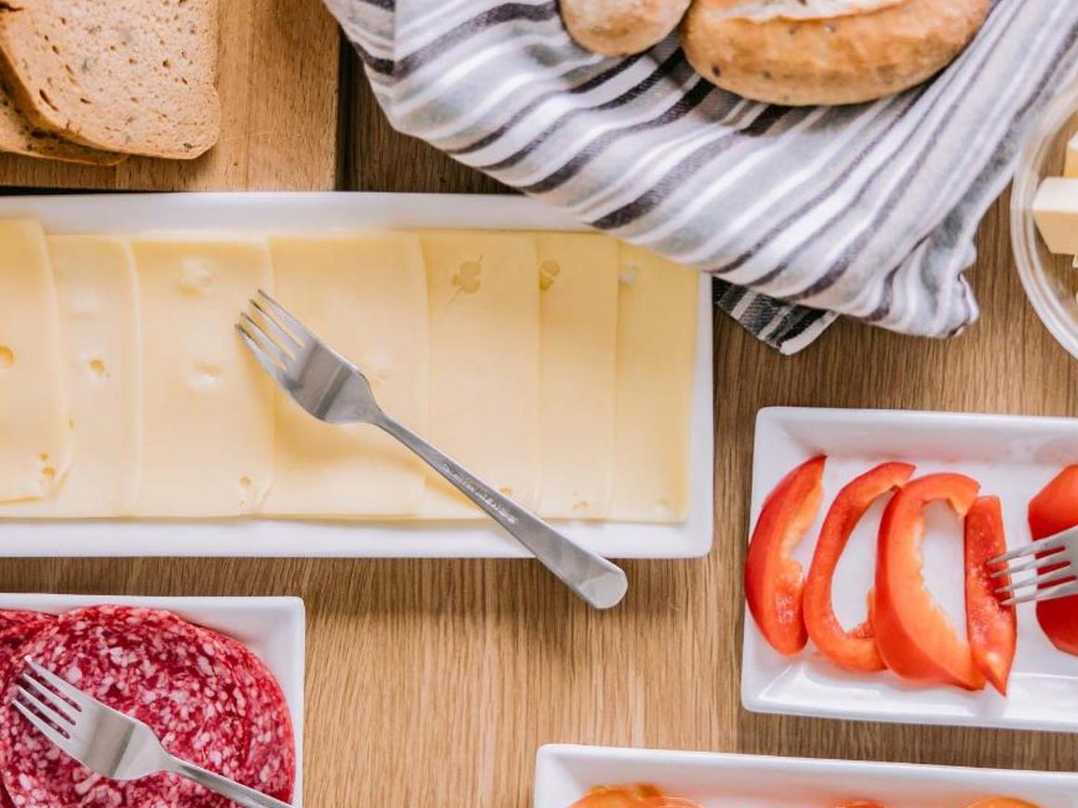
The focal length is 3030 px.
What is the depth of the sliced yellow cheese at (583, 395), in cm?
114.2
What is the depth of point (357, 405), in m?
1.131
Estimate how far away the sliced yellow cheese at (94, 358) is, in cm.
114.6
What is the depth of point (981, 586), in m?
1.139
